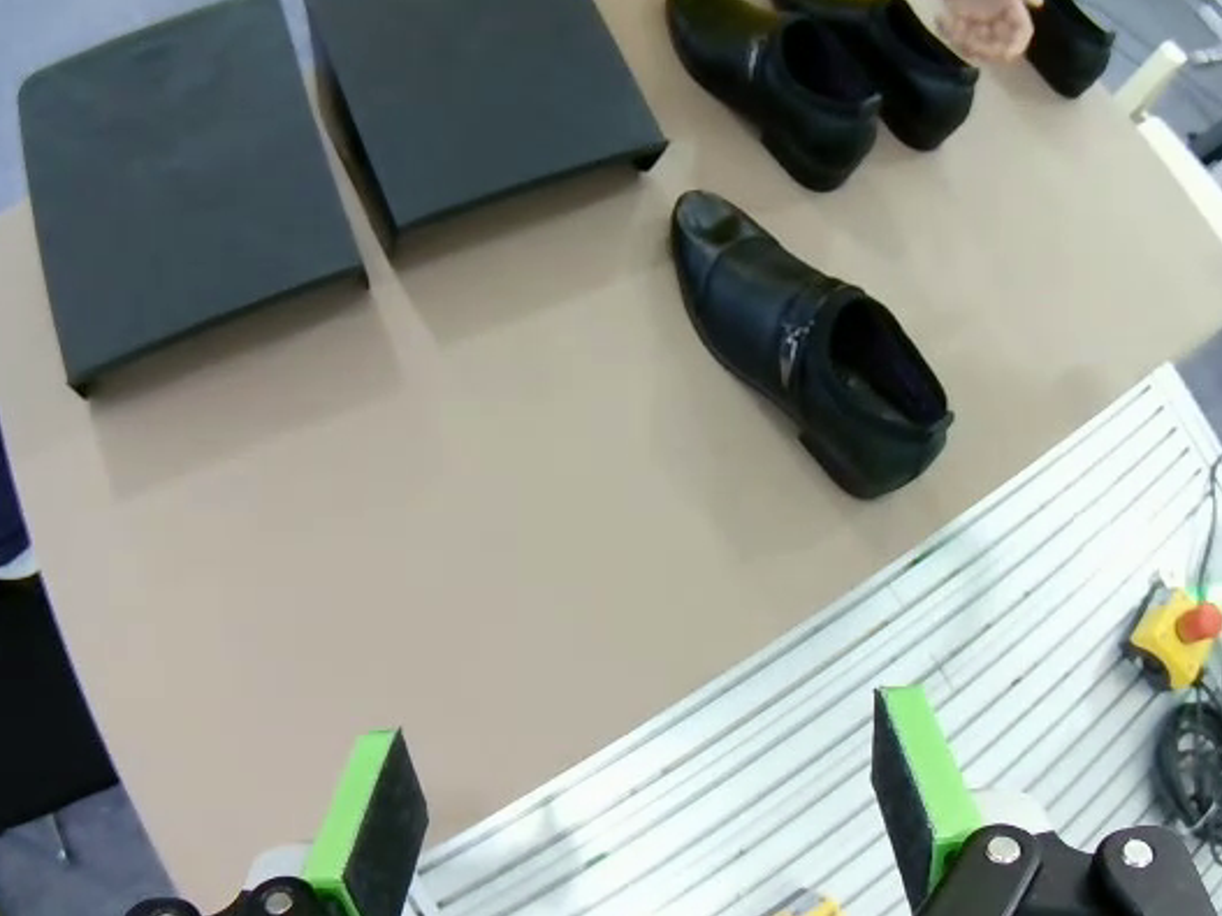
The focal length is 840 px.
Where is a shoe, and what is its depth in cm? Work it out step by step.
Pixel: (822, 349)
Edge pixels: (750, 384), (851, 285)
Span in the image = sqrt((851 - 750)**2 + (384 - 285)**2) = 141 px
Real span ~ 10.0 cm
Depth = focal length * real span / span in the image = 840 * 10.0 / 141 = 59.6 cm
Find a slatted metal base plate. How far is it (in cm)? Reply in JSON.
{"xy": [578, 903], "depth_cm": 60.1}
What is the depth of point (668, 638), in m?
0.539
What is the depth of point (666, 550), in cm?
55.8
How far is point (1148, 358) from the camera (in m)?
0.718
